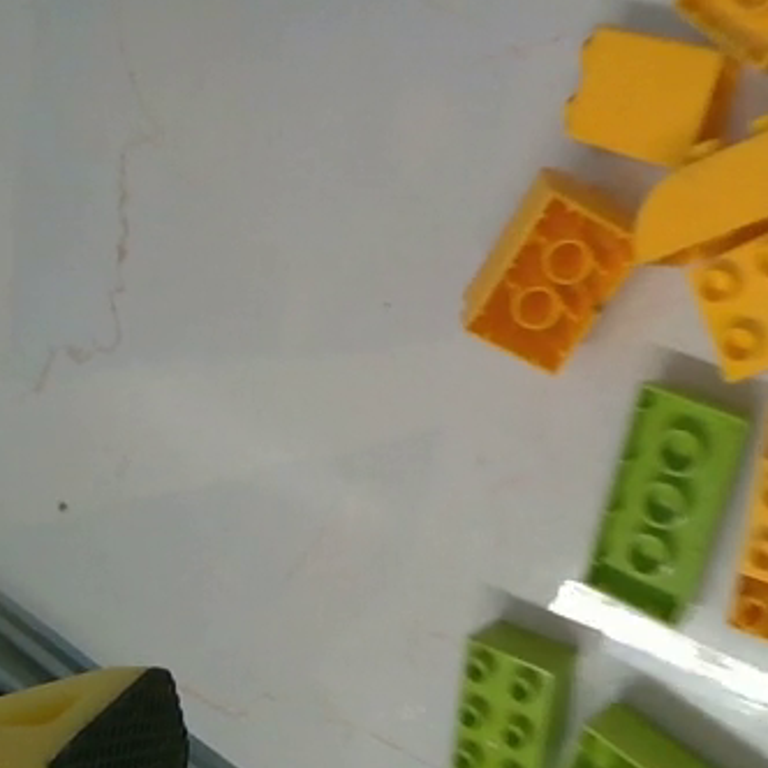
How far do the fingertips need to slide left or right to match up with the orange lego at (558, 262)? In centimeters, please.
right: 1.5cm
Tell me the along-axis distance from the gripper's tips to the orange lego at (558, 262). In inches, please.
about 6.8in
